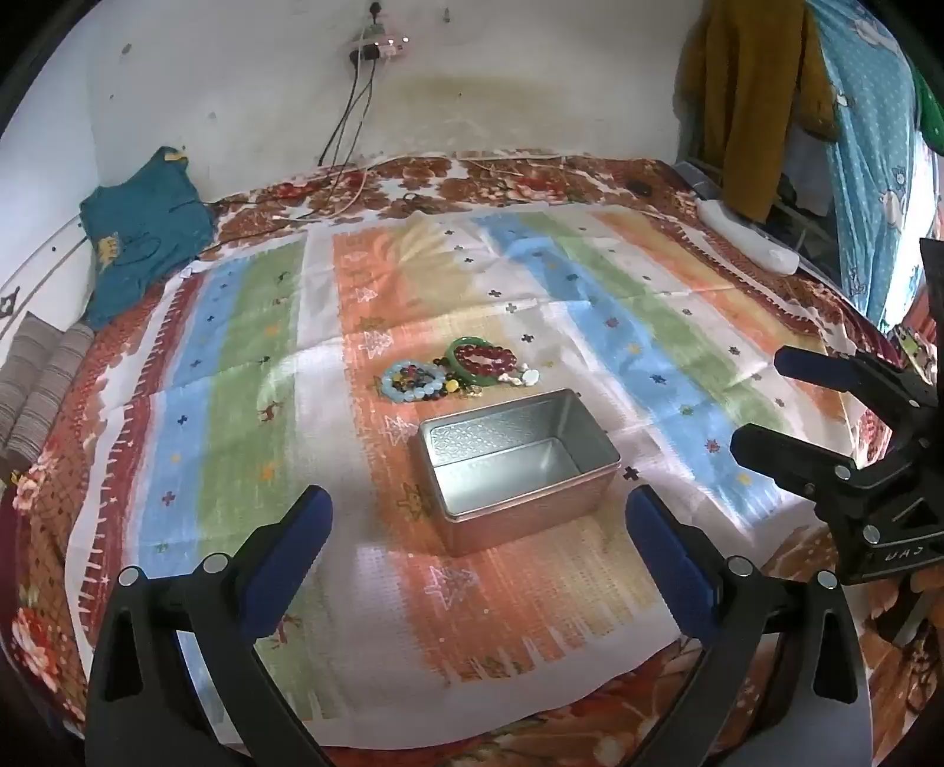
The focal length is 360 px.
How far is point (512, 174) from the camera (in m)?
0.931
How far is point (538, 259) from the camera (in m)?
0.617
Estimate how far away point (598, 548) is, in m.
0.270
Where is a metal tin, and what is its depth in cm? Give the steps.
Location: (513, 469)
Opposite edges: (505, 402), (537, 531)
Size in the image = √((537 - 505)² + (531 - 402)²) = 133 px
Real size ≈ 11.1 cm
Depth = focal length · real size / size in the image = 360 · 11.1 / 133 = 30.0 cm
